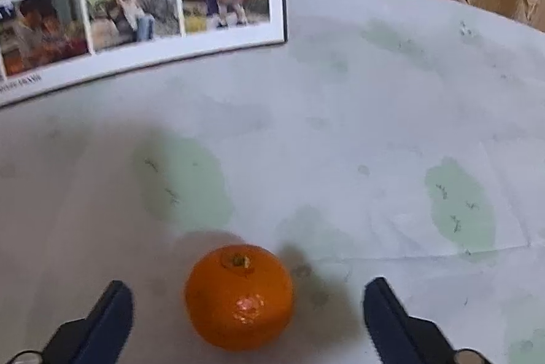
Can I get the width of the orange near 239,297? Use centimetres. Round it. 4
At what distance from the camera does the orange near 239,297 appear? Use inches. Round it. 5
